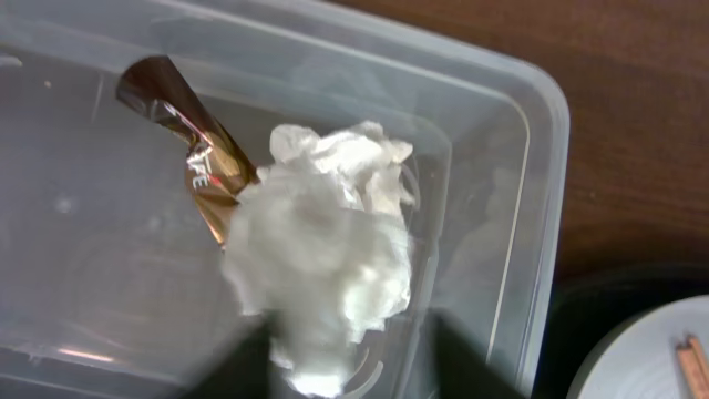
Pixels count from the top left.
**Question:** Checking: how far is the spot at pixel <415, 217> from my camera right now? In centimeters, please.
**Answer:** 21.8 centimeters

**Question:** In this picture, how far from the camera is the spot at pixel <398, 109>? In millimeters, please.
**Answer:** 200 millimeters

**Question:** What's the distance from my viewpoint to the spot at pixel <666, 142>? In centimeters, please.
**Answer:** 23.9 centimeters

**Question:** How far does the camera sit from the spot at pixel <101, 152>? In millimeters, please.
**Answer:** 210 millimeters

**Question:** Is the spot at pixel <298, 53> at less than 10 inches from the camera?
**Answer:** yes

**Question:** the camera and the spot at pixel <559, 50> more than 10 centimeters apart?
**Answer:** yes

